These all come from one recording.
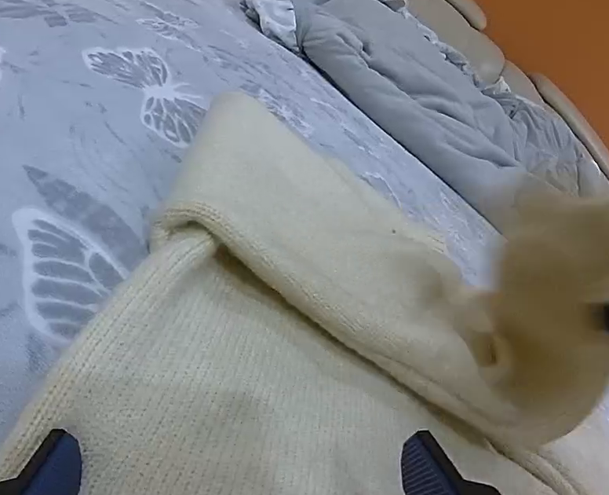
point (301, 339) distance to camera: 18.7 centimeters
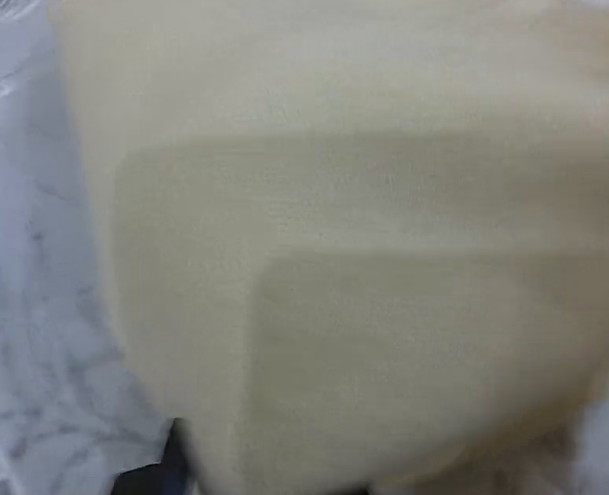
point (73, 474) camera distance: 15.0 centimeters
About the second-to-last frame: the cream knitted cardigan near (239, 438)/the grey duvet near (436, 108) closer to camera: The cream knitted cardigan
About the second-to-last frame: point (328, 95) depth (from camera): 70.9 centimeters
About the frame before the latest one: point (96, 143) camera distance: 20.6 centimeters
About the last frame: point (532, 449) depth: 18.0 centimeters
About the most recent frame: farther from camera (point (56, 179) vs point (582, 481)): Point (56, 179)
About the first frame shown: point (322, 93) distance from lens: 68.7 centimeters
